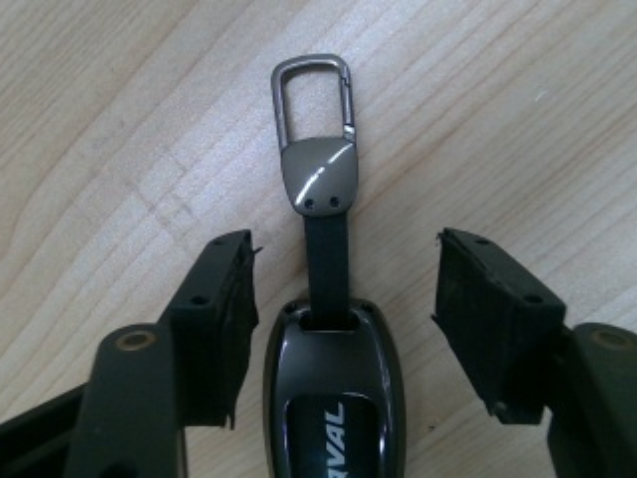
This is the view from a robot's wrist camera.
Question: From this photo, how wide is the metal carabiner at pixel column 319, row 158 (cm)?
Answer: ~2.1 cm

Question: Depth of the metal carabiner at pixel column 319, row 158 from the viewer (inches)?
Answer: ~4.5 in

